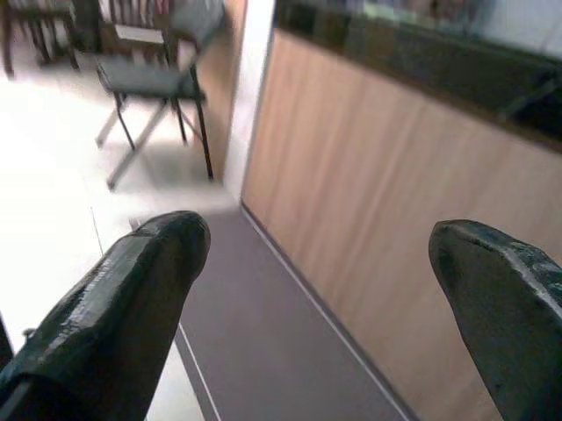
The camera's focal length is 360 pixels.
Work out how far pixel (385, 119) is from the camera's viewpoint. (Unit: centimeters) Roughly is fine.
89 cm.
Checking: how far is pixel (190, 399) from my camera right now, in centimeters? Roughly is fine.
85 cm.
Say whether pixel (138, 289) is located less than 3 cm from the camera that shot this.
No.
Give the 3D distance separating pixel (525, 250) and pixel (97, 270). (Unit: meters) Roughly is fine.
0.09 m.
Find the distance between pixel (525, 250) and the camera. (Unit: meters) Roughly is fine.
0.07 m.
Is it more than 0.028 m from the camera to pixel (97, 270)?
Yes.
